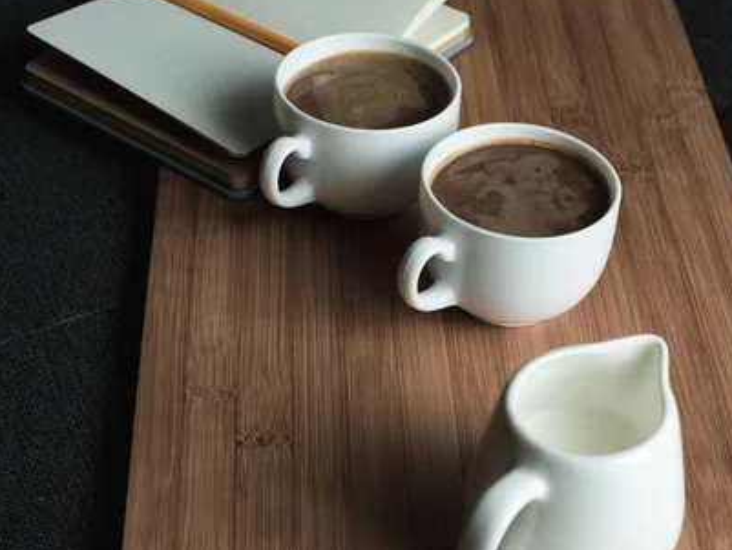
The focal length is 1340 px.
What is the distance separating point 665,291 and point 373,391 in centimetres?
20

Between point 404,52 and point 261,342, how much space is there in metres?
0.23

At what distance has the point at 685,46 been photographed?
1.05 meters

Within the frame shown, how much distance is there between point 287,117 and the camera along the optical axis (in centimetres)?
82

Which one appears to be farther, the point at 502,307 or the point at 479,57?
the point at 479,57

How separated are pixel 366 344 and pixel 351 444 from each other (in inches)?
3.1

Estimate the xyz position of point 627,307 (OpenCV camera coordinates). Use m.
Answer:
(0.15, 0.02, 0.79)

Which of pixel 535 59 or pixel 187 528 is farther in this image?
pixel 535 59

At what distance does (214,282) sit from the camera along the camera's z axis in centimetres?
81

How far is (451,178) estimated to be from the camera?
771 millimetres

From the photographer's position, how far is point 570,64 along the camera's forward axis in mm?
1020

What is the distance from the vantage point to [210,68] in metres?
0.95

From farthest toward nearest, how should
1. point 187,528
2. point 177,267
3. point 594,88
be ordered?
point 594,88, point 177,267, point 187,528

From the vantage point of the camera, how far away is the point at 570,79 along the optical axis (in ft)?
3.29

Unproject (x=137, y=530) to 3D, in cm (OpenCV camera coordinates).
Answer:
(-11, 13, 66)

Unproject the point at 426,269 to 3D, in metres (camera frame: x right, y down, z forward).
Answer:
(0.04, 0.00, 0.78)

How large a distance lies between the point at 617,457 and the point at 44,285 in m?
0.43

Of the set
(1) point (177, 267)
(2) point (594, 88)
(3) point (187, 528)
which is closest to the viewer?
(3) point (187, 528)

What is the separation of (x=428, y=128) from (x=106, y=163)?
0.27 metres

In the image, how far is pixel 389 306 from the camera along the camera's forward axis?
789 mm

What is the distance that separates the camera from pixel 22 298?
33.2 inches

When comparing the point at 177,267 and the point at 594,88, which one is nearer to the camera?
the point at 177,267

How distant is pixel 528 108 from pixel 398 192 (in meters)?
0.19
